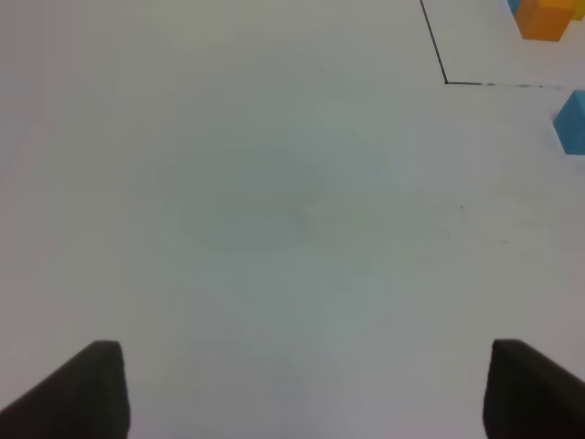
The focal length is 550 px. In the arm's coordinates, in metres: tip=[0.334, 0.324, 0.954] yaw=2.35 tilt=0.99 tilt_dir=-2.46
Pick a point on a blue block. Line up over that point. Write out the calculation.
Blue block: pixel (569, 121)
Going straight down, the gripper lands: below the image
Error right in the image ≈ 0.261 m
Error up in the image ≈ 0.289 m
Image right, in the arm's axes = (cos(yaw), sin(yaw)) = (cos(2.35), sin(2.35)) = (-0.703, 0.711)
Image up, in the arm's axes = (-sin(yaw), cos(yaw)) = (-0.711, -0.703)
Move = error right × image right + error up × image up = 0.261 × (-0.703, 0.711) + 0.289 × (-0.711, -0.703) = (-0.389, -0.018) m
Goal = tip + move = (0.334, 0.324) + (-0.389, -0.018) = (-0.055, 0.306) m
Distance to move = √((-0.389)² + (-0.018)²) = 0.389 m
Lined up to begin with (within 0.02 m)? 0.389 ≥ 0.02, so no
